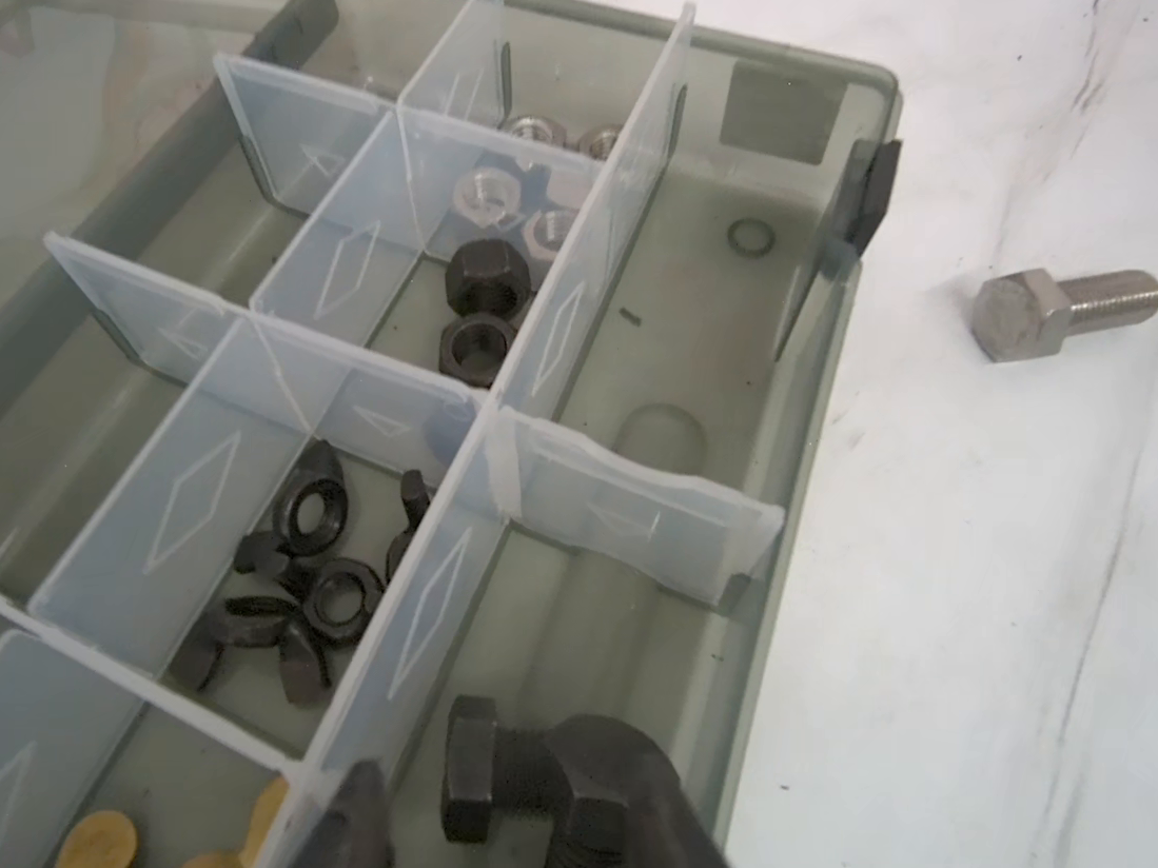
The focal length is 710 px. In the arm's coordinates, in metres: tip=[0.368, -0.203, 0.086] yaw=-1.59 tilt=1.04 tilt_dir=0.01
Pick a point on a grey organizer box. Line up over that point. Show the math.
Grey organizer box: at (587, 582)
Spot straight below the gripper: (520, 840)
Error right in the image ≈ 0.019 m
Error up in the image ≈ 0.054 m
Image right, in the arm's axes = (cos(yaw), sin(yaw)) = (cos(-1.59), sin(-1.59)) = (-0.019, -1.000)
Image up, in the arm's axes = (-sin(yaw), cos(yaw)) = (1.000, -0.019)
Move = error right * image right + error up * image up = 0.019 * (-0.019, -1.000) + 0.054 * (1.000, -0.019) = (0.054, -0.020) m
New position = tip + move = (0.368, -0.203) + (0.054, -0.020) = (0.422, -0.223) m
Length of the move = sqrt(0.054^2 + (-0.020)^2) = 0.058 m
Lined up before moving (within 0.02 m)? 0.058 >= 0.02, so no
